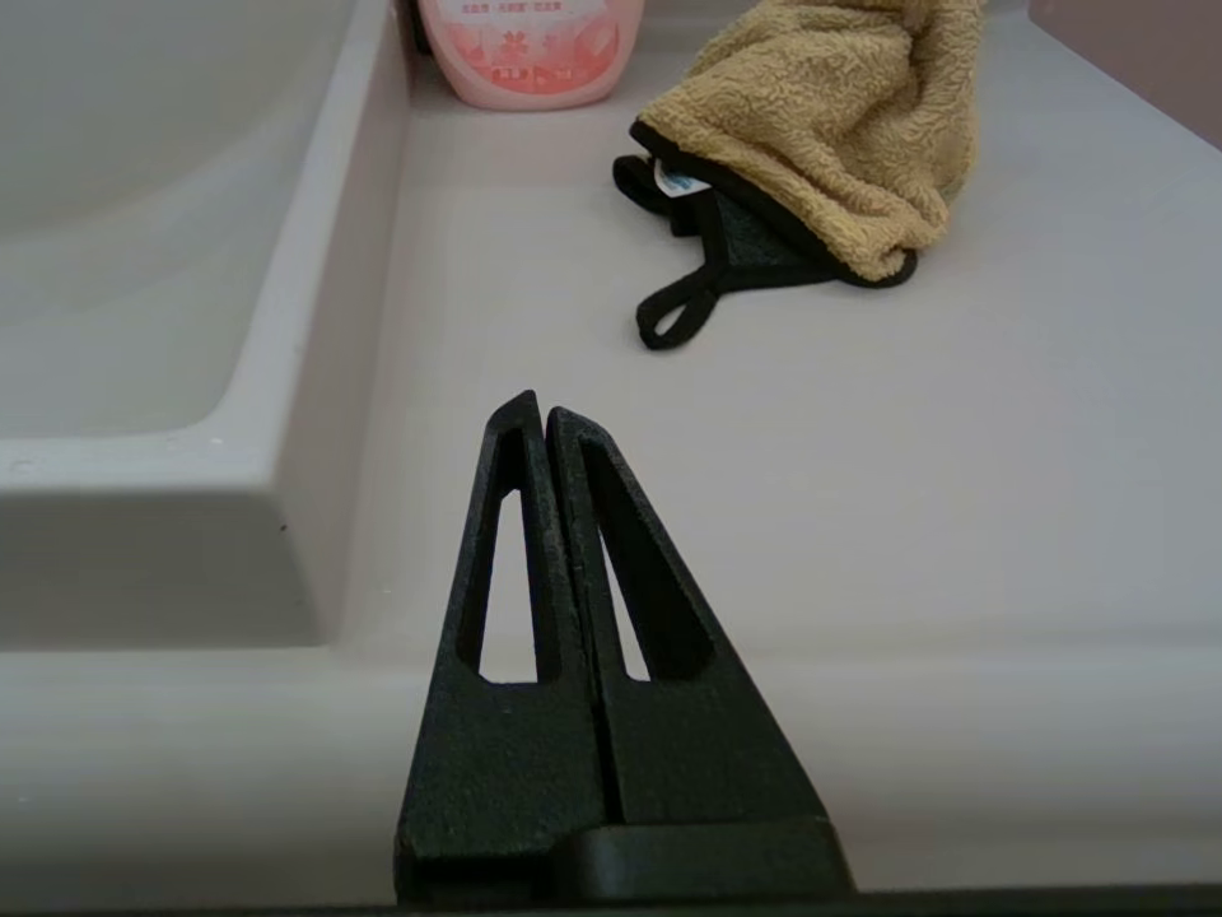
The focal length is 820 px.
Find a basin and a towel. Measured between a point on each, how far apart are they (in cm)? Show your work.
Basin: pixel (83, 176), depth: about 40.3 cm
Towel: pixel (819, 119), depth: about 29.2 cm
Difference across the image: about 32.0 cm
Depth difference = 40.3 - 29.2 = 11.1 cm
Total distance = sqrt(difference across the image^2 + depth difference^2) = sqrt(32.0^2 + 11.1^2) = 33.9 cm
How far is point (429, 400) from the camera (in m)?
0.27
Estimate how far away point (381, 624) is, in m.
0.21
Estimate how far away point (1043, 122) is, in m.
0.40
